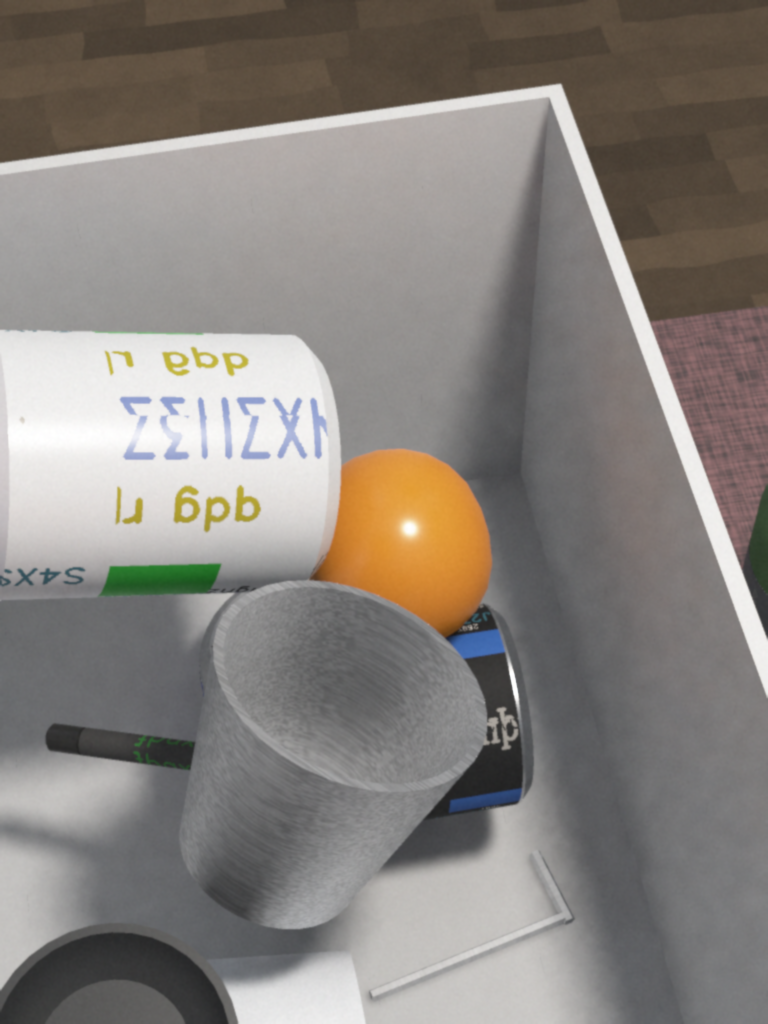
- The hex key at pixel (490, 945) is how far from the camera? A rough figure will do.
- Roughly 27 inches.
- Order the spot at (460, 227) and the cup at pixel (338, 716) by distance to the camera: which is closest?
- The cup at pixel (338, 716).
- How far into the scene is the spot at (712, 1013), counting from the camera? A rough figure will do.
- Roughly 24 inches.
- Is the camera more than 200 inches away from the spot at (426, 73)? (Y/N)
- N.
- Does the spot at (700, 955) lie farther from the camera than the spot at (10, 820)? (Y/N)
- N.
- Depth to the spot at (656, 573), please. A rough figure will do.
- Roughly 24 inches.
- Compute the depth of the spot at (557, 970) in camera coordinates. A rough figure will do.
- Roughly 27 inches.
